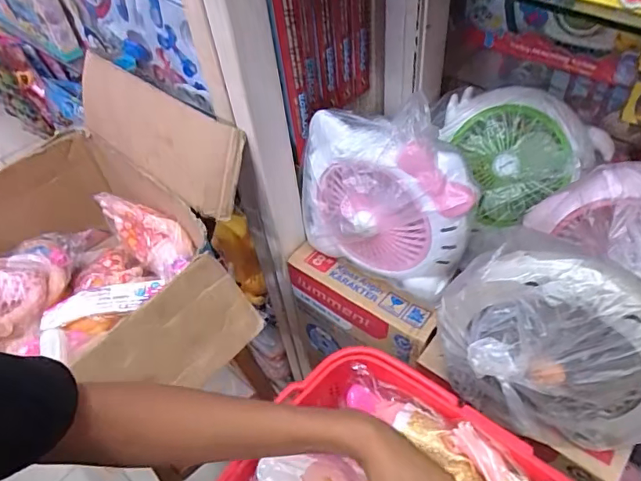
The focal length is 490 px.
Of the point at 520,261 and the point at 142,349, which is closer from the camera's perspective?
the point at 520,261

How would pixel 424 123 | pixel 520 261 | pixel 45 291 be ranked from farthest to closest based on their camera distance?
pixel 45 291, pixel 424 123, pixel 520 261

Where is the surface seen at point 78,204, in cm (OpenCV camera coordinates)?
(-43.3, -6.5, 89.7)

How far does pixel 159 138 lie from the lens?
2.470 feet

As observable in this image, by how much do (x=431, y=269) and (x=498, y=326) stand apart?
0.616 feet

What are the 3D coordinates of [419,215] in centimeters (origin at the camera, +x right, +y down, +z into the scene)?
(13.1, -3.3, 63.6)

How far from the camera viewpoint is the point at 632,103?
70.5 centimetres

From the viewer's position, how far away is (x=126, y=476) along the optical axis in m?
1.24

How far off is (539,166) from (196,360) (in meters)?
0.57

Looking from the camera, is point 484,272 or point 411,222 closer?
point 484,272

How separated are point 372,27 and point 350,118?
21.2cm

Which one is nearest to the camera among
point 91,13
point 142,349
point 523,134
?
point 142,349

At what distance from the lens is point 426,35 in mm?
748

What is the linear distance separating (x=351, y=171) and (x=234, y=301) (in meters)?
0.24

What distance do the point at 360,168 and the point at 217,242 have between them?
48.1 centimetres

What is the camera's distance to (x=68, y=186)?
890 millimetres

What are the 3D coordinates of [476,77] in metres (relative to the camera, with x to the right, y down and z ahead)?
(0.290, -0.303, 0.898)

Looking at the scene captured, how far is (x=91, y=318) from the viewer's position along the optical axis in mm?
716

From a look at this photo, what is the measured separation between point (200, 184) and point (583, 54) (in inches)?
25.66

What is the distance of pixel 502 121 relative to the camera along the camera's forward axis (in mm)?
733

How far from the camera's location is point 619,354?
0.47 m

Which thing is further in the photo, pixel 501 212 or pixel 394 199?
pixel 501 212

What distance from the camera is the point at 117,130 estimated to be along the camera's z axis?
82.5 centimetres
